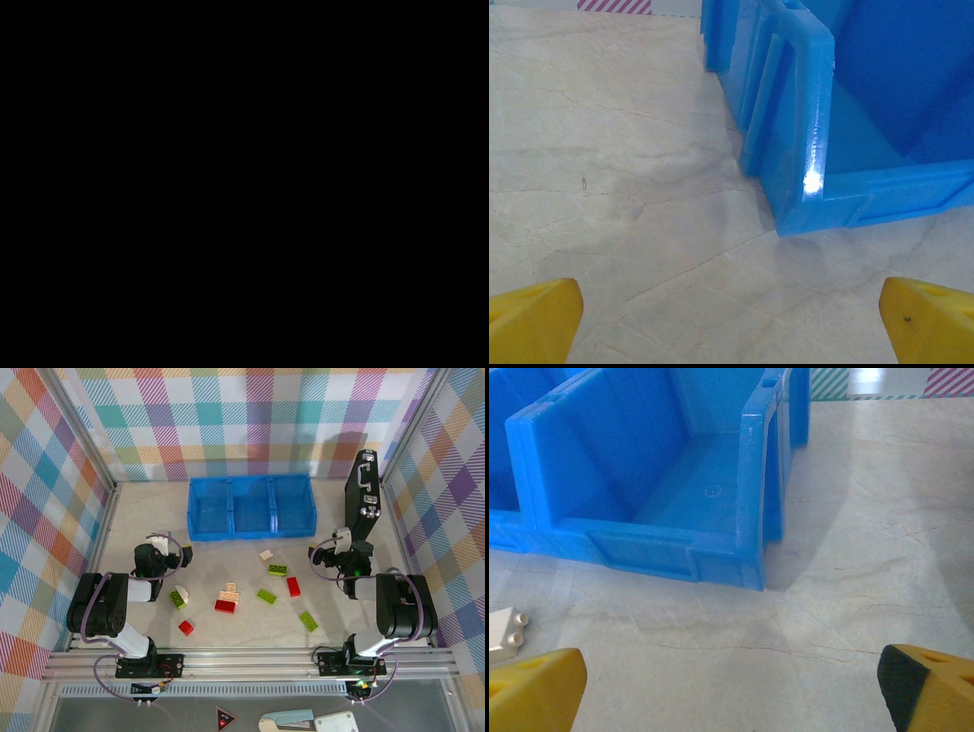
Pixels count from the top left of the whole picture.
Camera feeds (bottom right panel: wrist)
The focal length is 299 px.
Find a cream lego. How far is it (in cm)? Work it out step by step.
Pixel: (504, 633)
Opposite edges: (508, 608), (508, 657)
Span in the image = 657 - 608 = 49 px
Real span ~ 3.4 cm
Depth = focal length * real span / span in the image = 299 * 3.4 / 49 = 20.7 cm
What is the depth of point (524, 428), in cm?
17.7
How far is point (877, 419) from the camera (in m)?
0.32
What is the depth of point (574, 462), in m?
0.21
